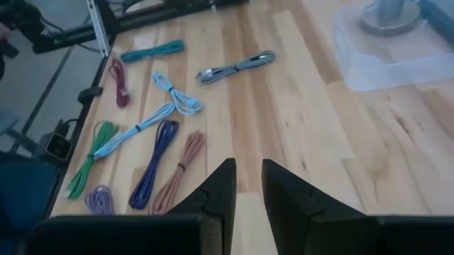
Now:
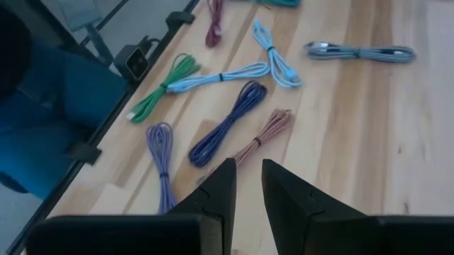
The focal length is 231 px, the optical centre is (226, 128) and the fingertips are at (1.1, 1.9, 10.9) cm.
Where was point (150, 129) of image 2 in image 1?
[88, 197]
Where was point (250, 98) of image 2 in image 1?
[166, 134]
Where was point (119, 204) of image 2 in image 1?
out of view
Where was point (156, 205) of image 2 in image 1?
out of view
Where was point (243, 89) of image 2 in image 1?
[158, 130]
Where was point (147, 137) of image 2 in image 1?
[87, 205]
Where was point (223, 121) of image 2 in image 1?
[149, 162]
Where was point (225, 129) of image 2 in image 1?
[153, 168]
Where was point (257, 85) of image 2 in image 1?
[168, 122]
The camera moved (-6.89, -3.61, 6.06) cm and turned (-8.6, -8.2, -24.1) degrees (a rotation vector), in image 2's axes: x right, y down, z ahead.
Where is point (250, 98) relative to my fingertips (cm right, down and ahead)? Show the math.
Match in image 1: (166, 134)
Lens distortion: small
With the camera's turn undone = (166, 134) rotated by (8.6, 8.2, 24.1) degrees = (209, 82)
Parallax in x = 209 - 250 = -41 px
Pixels from centre = 209 - 226 = -17 px
Depth = (focal length * move right - pixels from centre * move ahead) / parallax = (231 * (-6.89) - (-17) * 6.06) / (-41) = (-1591.59 - (-103.02)) / (-41) = -1488.57 / (-41) = 36.3 cm
Right of the camera ≈ 3.8 cm
Down from the camera ≈ -4.9 cm
From the fingertips = (right, down, depth) - fingertips = (3.8, -4.9, 36.3) - (1.1, 1.9, 10.9) = (2.7, -6.8, 25.4) cm
Between the fingers? no
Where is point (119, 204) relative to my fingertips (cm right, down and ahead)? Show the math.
Match in image 1: out of view, so can't triangulate
Estimated depth ≈ 30.3 cm
Right of the camera ≈ -14.2 cm
Down from the camera ≈ 10.0 cm
From the fingertips = (right, down, depth) - fingertips = (-14.2, 10.0, 30.3) - (1.1, 1.9, 10.9) = (-15.3, 8.1, 19.4) cm
Between the fingers? no
